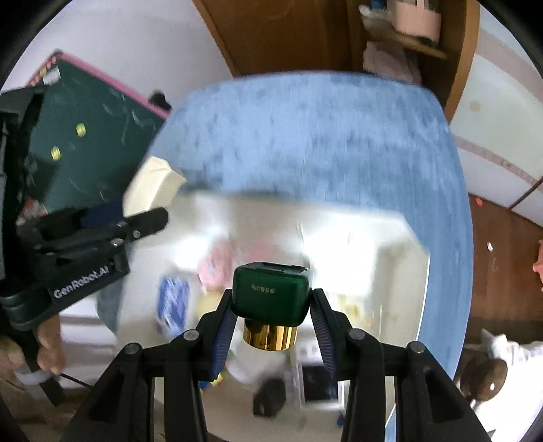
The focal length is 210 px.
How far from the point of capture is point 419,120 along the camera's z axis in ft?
0.862

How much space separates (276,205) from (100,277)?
15.3cm

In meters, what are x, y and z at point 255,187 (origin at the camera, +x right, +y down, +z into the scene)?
(-0.028, -0.077, 0.299)

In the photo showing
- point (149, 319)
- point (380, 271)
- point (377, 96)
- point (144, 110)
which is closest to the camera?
point (380, 271)

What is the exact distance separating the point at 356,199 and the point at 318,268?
0.335ft

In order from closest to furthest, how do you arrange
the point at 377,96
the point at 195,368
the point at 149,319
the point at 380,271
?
1. the point at 195,368
2. the point at 380,271
3. the point at 149,319
4. the point at 377,96

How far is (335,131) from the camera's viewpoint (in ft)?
0.969

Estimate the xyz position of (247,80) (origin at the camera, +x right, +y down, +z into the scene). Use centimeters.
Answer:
(-7.0, -40.2, 41.2)

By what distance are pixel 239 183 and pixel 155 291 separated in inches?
7.98

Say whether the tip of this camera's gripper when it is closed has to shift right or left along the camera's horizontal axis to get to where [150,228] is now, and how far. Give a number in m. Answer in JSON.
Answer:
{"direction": "left", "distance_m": 0.091}

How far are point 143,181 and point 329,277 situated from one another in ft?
0.697

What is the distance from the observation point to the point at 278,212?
0.670ft

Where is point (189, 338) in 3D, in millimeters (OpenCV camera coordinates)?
(-34, 39, 71)

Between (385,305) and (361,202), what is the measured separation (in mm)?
132

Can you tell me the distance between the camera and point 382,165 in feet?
0.848

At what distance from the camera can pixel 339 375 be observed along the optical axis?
62 millimetres

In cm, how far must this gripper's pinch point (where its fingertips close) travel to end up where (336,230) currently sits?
11.0

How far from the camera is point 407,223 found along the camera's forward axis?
227 mm

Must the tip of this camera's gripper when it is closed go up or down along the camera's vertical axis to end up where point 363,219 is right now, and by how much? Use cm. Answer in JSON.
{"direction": "up", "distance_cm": 5.4}

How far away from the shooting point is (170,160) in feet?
1.240

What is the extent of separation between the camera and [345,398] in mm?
168

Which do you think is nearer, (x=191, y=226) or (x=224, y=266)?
(x=224, y=266)

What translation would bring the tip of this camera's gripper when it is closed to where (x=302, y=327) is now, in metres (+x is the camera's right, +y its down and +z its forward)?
(0.031, 0.064, 0.096)

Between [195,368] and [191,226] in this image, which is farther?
[191,226]

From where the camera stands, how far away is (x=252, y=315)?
9.6cm

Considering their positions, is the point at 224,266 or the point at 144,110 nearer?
the point at 224,266

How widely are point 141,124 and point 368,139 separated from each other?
65.2 centimetres
